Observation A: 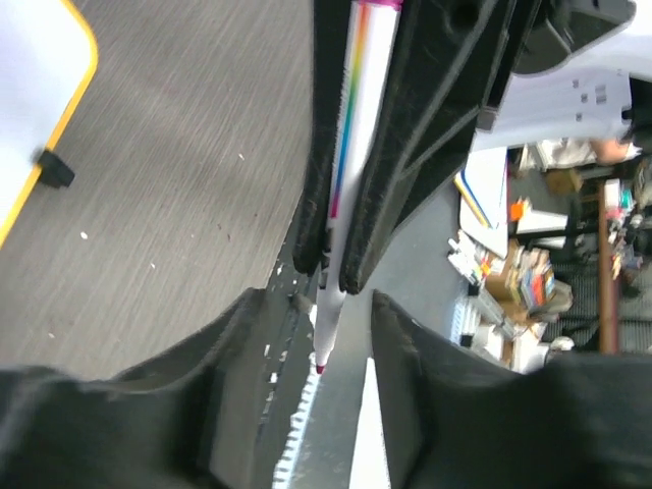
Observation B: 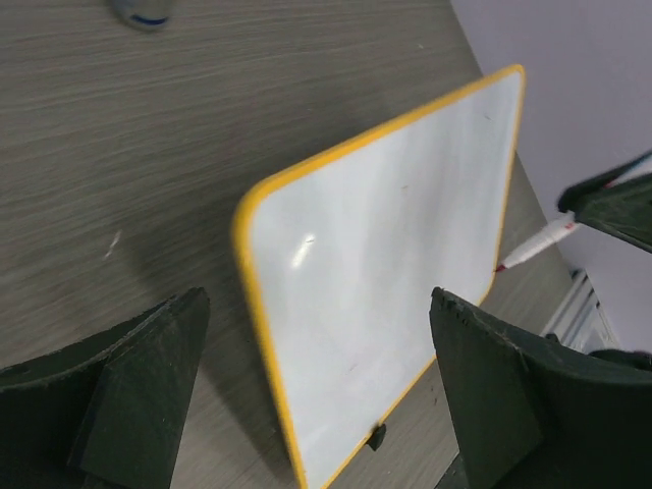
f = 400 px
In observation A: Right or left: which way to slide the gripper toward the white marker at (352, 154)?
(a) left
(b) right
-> b
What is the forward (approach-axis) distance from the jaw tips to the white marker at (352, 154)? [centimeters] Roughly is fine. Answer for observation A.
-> 1 cm.
